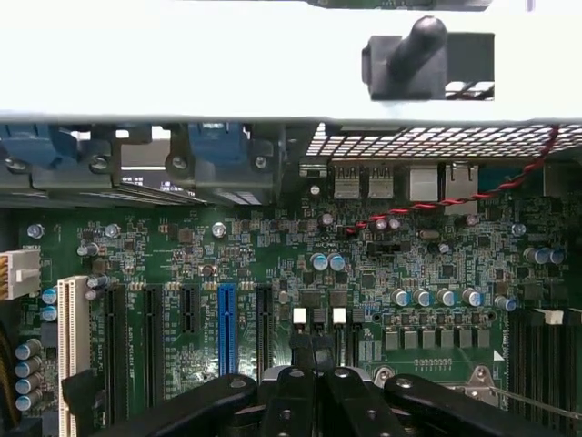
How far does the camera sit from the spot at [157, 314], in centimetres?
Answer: 19.6 cm
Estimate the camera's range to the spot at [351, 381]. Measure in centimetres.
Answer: 9.8 cm
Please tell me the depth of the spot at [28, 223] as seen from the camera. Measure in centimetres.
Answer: 19.5 cm
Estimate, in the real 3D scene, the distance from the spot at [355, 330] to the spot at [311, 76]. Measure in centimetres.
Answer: 16.2 cm
